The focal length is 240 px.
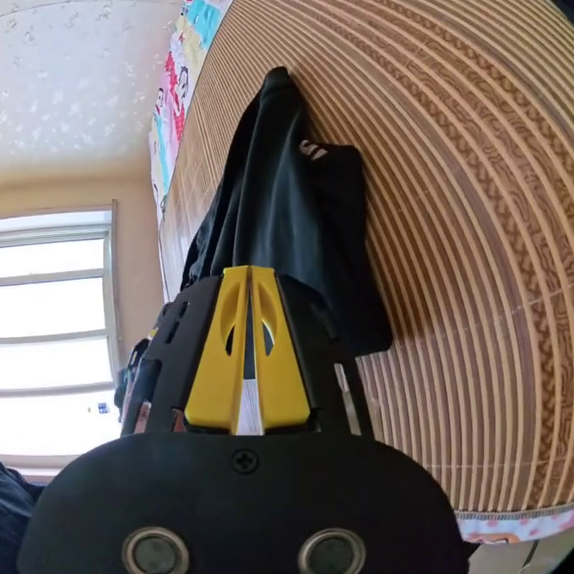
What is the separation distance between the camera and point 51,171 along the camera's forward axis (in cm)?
105.8

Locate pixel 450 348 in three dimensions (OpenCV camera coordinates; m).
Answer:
(0.107, 0.039, 0.135)

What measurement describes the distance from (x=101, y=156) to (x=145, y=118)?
462 millimetres

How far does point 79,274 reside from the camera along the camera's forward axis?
4.263 ft

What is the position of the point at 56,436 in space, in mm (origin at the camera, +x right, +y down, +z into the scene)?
(-1433, 1020, 897)

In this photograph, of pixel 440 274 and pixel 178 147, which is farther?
pixel 178 147

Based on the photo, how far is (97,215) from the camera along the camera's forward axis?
1338 mm

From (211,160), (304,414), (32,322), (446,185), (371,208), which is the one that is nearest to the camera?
(304,414)

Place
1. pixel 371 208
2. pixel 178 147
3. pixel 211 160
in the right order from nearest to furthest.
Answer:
1. pixel 371 208
2. pixel 211 160
3. pixel 178 147

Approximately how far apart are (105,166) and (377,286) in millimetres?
1976

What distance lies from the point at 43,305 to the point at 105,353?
1.985 ft

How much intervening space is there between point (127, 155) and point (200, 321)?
1878 mm

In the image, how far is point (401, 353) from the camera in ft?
0.541

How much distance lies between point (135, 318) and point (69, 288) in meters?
0.617

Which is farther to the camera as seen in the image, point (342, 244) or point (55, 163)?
point (55, 163)

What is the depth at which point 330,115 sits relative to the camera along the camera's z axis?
18.2 centimetres

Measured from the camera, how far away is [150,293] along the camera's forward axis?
54.23 inches

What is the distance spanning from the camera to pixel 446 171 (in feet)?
0.398

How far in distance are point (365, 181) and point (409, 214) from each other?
0.145ft

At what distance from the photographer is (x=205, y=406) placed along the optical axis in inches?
2.37

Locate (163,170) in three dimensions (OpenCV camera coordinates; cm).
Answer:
(-52.4, -51.2, 87.4)

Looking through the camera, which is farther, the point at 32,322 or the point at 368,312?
the point at 32,322

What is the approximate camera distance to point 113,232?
1.339 m
